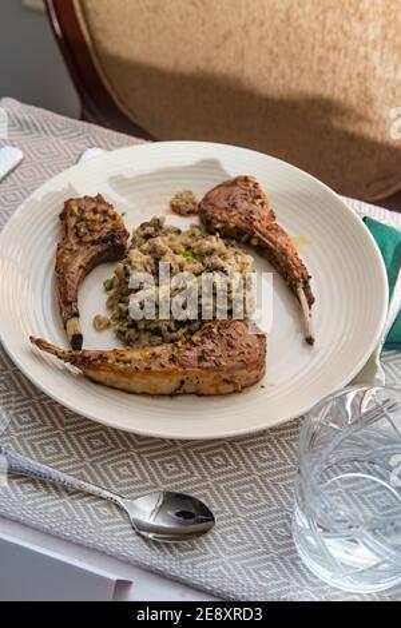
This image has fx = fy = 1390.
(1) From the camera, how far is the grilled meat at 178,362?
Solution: The grilled meat at 178,362 sits about 0.927 meters away.
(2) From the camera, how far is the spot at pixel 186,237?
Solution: The spot at pixel 186,237 sits about 1.043 meters away.
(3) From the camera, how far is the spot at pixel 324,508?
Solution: The spot at pixel 324,508 sits about 0.882 meters away.
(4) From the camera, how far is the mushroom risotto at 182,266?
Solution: The mushroom risotto at 182,266 sits about 1.006 meters away.
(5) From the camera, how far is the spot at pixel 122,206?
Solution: The spot at pixel 122,206 sits about 1.079 meters away.
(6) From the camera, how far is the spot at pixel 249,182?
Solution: The spot at pixel 249,182 sits about 1.071 meters away.
